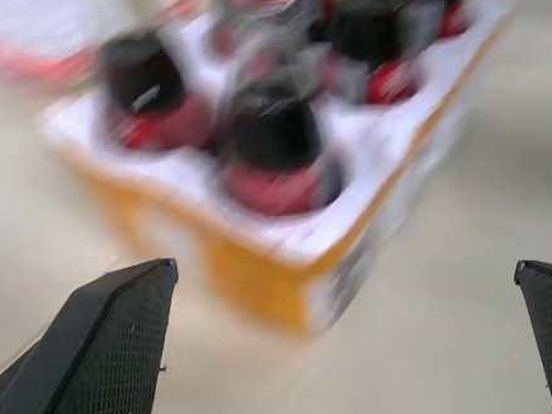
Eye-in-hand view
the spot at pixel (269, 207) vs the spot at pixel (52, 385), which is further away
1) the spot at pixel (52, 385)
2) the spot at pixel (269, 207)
2
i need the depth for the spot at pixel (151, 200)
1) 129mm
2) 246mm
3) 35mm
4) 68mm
2
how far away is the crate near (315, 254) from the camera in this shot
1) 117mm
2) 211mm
2
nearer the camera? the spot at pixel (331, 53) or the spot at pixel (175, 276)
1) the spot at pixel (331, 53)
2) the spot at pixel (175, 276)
2
